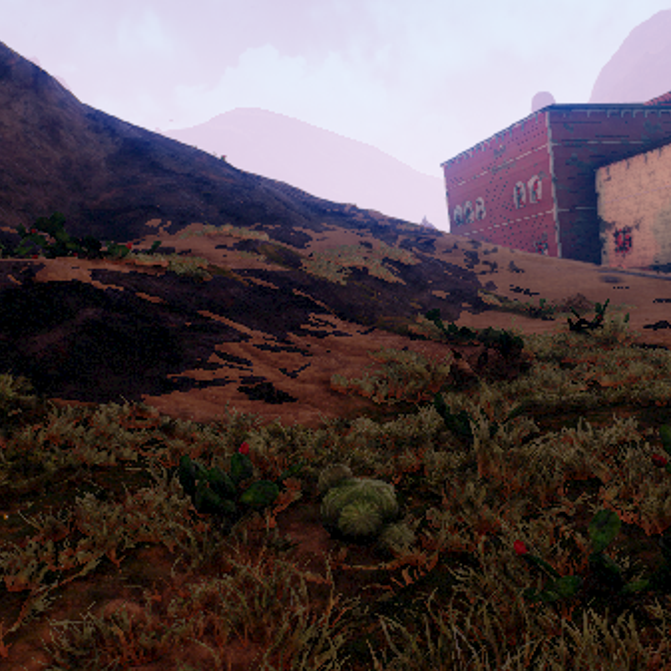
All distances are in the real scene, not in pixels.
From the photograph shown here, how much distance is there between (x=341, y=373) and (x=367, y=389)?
2.46ft

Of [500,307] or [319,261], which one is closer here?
[319,261]

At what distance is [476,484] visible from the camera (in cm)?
303

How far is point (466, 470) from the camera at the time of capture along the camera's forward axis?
325 centimetres

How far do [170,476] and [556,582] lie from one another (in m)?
2.46

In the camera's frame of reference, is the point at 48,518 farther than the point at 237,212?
No

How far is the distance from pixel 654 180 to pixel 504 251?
13.8 metres

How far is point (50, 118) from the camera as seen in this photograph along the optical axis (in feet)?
61.5

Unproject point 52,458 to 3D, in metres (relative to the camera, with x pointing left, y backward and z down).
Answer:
(1.45, -3.68, 0.66)

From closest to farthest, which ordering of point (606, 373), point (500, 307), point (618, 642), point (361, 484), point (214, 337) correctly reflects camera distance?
point (618, 642) → point (361, 484) → point (606, 373) → point (214, 337) → point (500, 307)

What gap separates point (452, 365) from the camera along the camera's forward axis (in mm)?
6179

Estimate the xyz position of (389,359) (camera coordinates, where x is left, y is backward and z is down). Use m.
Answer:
(-0.69, -7.68, 0.30)

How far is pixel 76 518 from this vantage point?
3158 mm

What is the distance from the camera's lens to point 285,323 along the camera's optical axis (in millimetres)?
8604

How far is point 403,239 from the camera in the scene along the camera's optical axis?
23507 millimetres

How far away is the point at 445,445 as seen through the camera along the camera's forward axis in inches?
158

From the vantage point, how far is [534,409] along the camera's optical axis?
5.00 meters

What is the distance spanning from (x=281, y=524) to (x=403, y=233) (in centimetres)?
2179

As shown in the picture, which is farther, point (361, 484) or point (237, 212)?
point (237, 212)

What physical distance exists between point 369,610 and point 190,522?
123 cm

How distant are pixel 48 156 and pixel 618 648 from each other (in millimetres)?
18552

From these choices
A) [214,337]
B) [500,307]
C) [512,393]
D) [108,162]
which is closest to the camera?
[512,393]

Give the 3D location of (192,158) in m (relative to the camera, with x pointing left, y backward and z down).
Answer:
(4.30, -21.44, -5.56)
